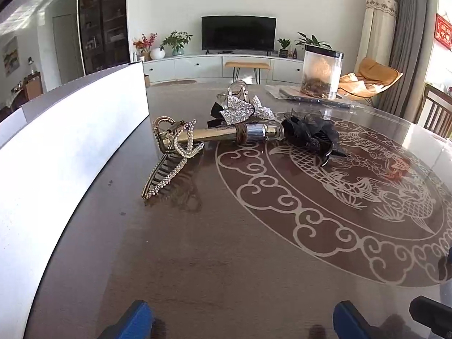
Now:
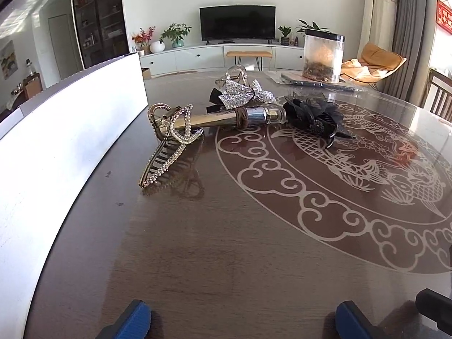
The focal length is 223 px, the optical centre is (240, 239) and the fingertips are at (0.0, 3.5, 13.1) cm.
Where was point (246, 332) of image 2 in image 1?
out of view
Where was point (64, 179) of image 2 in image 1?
[66, 187]
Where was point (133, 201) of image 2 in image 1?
[135, 211]
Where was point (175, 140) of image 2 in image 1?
[177, 153]
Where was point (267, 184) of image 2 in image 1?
[265, 201]
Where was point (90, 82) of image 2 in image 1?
[94, 90]
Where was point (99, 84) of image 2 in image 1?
[103, 92]
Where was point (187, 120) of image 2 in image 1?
[190, 135]
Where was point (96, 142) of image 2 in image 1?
[98, 150]
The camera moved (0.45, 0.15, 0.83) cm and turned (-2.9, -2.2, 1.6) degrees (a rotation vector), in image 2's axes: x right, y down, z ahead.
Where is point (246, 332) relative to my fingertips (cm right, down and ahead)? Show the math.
Same point in image 1: out of view, so can't triangulate
Depth by eye ≈ 11.2 cm
Right of the camera ≈ 0.3 cm
Down from the camera ≈ 5.0 cm
Offset = (right, down, depth) - fingertips = (0.3, 5.0, 11.2) - (0.0, 3.5, 13.1) = (0.3, 1.5, -1.9) cm
Between the fingers? yes
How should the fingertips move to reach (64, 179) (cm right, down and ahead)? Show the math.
Same point in image 1: (66, 187)
Lens distortion: too large to triangulate
Depth by eye ≈ 15.3 cm
Right of the camera ≈ -16.3 cm
Down from the camera ≈ -5.6 cm
Offset = (right, down, depth) - fingertips = (-16.3, -5.6, 15.3) - (0.0, 3.5, 13.1) = (-16.3, -9.1, 2.2) cm
Between the fingers? no
